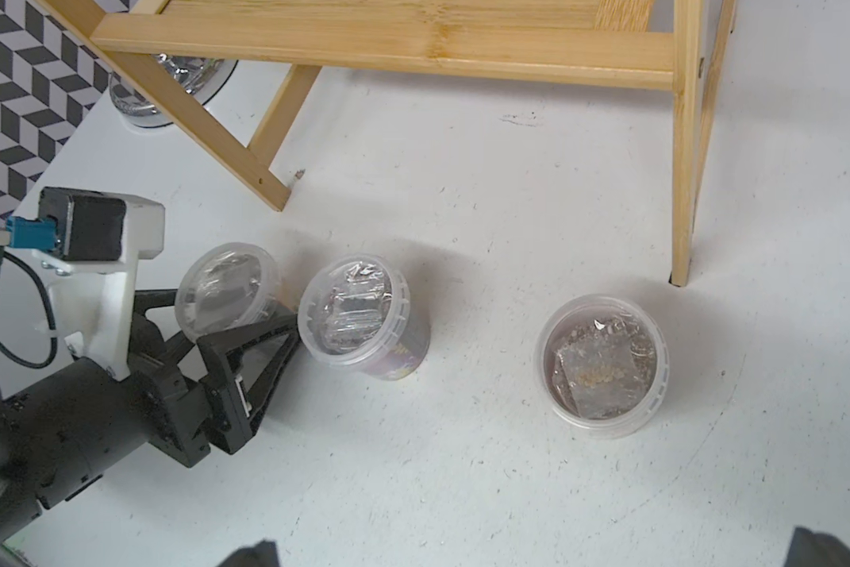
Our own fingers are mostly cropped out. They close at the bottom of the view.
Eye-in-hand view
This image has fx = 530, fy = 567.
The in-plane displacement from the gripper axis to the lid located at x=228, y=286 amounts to 7.1 in left and 3.3 in down.
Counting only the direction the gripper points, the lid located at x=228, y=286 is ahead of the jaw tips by 9.4 in.
